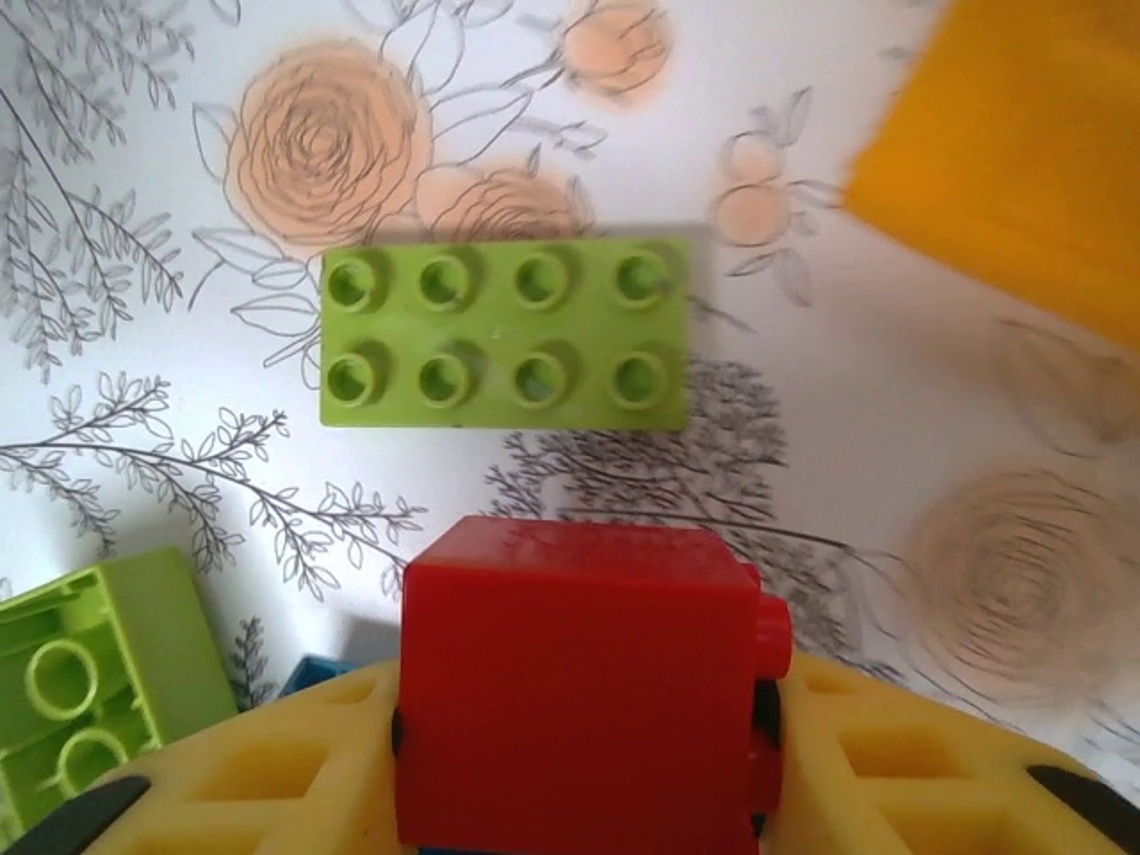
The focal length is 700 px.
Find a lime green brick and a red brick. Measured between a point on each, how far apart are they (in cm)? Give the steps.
Lime green brick: at (508, 335), depth ≈ 11.5 cm
Red brick: at (579, 677), depth ≈ 7.4 cm
Gap across the image ≈ 4.3 cm
Depth gap = 11.5 - 7.4 = 4.1 cm
Total distance = √(gap across the image² + depth gap²) = √(4.3² + 4.1²) = 5.9 cm
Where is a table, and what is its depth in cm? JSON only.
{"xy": [143, 179], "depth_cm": 13.7}
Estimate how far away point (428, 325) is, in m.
0.117
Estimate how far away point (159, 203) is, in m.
0.137
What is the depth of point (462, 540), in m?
0.090
